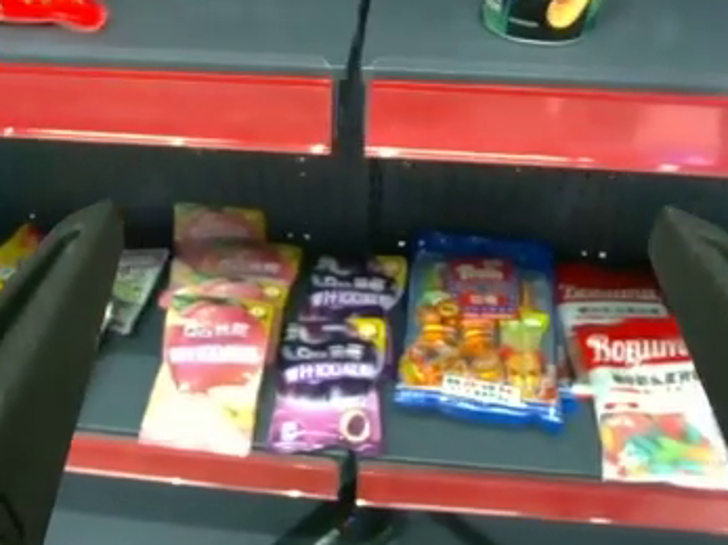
Q1. Quick check: width of the packets at pixel (319, 353)?
A) 76 millimetres
B) 185 millimetres
C) 119 millimetres
D) 49 millimetres
A1. C) 119 millimetres

Q2. depth of the packets at pixel (319, 353)
A) 714 millimetres
B) 373 millimetres
A2. A) 714 millimetres

